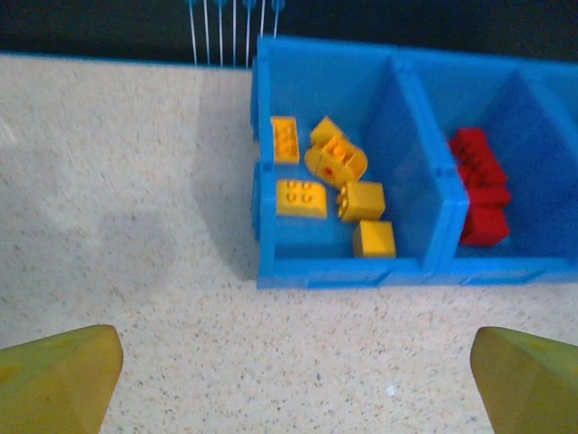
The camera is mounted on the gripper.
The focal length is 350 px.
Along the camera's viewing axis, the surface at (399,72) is 35.5 cm out.
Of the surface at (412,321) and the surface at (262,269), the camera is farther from the surface at (412,321).
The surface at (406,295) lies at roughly 34.9 cm from the camera.
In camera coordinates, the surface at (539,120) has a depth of 36.5 cm.
